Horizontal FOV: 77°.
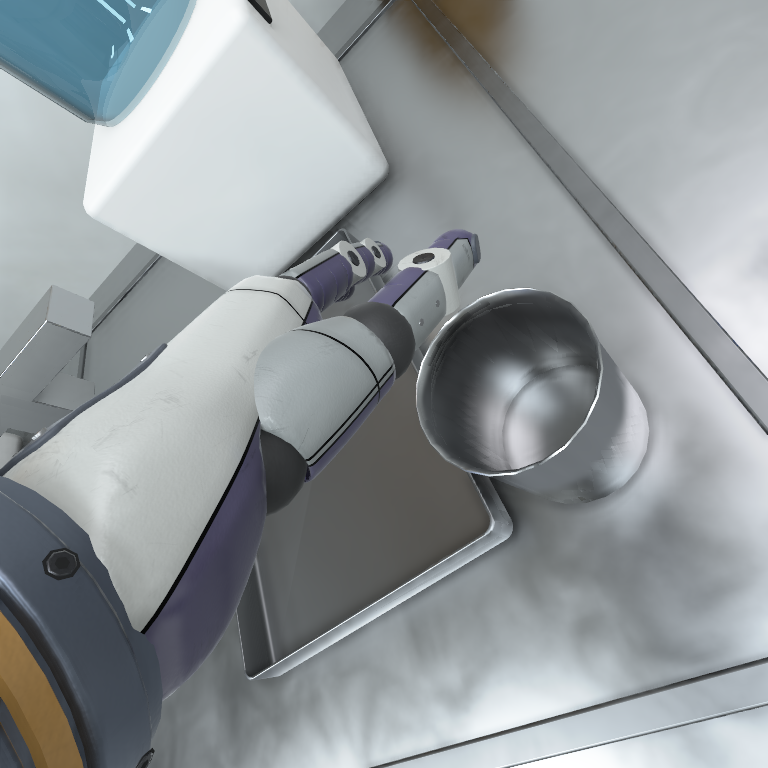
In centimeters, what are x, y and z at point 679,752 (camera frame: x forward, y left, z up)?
(24.9, -15.3, -19.0)

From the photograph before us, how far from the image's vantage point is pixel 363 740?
357 millimetres

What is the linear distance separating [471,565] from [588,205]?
290 mm

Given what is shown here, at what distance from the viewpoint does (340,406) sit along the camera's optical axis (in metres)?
0.106

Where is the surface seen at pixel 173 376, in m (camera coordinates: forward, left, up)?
(0.092, 0.040, 0.001)

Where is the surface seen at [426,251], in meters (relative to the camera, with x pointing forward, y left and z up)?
(0.152, -0.013, 0.042)

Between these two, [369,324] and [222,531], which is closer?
[222,531]

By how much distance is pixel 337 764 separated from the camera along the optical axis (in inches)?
14.29

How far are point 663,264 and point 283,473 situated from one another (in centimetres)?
32.9

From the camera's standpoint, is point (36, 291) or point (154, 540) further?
point (36, 291)

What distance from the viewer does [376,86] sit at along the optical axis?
0.637m

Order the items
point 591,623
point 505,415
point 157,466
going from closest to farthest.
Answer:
point 157,466 < point 591,623 < point 505,415

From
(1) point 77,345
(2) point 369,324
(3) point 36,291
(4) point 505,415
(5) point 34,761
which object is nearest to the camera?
(5) point 34,761

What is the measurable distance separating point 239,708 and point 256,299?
1.507 feet

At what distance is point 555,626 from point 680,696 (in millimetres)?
70

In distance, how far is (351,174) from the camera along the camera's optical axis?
1.751ft

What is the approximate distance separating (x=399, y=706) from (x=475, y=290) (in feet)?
1.092

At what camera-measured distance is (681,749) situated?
0.818 ft

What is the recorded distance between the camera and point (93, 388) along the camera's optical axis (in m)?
0.575

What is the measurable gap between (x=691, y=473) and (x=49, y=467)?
31.7 centimetres

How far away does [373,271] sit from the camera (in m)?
0.200

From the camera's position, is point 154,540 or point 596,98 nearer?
point 154,540

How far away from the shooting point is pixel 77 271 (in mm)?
1151
